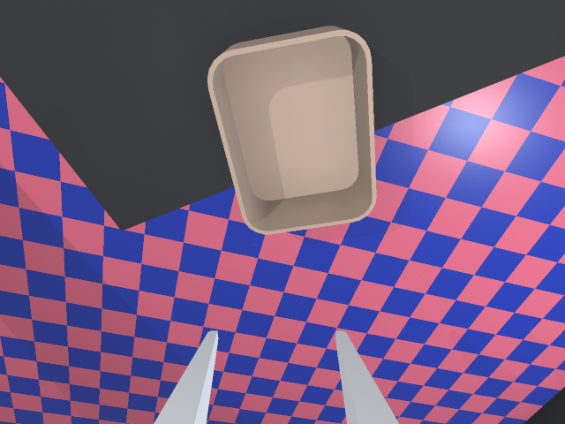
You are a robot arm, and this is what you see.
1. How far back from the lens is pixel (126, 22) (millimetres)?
The depth is 274mm.
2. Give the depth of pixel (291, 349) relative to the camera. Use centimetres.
It's about 47.3cm away.
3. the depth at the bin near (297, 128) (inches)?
It's 12.4in away.
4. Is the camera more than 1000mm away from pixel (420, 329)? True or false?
false
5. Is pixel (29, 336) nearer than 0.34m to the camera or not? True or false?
false
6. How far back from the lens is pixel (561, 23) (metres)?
Roughly 0.278m.
